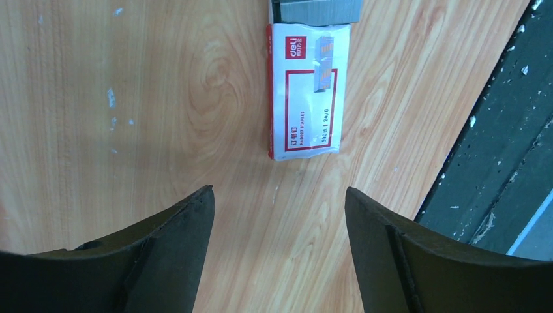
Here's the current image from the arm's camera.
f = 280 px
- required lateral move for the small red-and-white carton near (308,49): Right.
